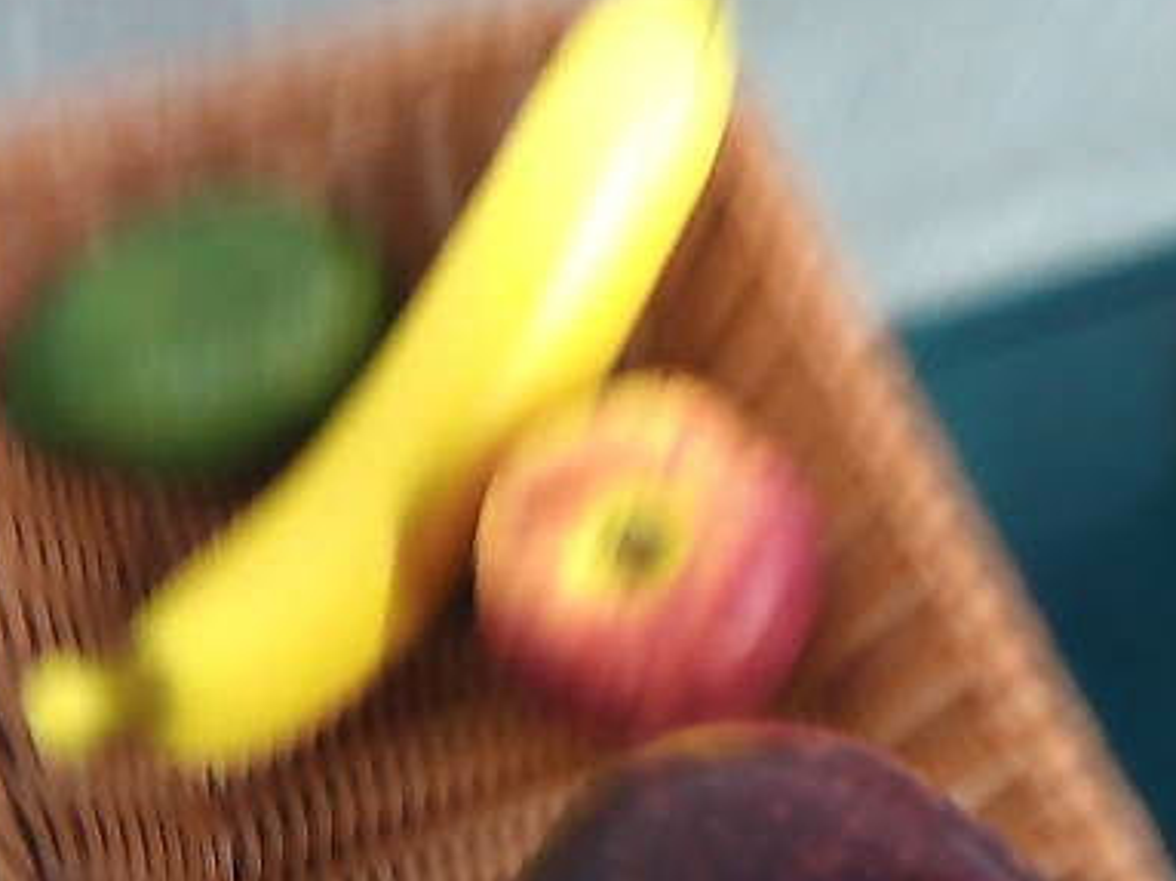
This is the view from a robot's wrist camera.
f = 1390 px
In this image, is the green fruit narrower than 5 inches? Yes.
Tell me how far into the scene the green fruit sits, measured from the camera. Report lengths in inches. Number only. 11.2
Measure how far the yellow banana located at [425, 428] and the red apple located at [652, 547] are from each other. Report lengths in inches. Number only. 2.4
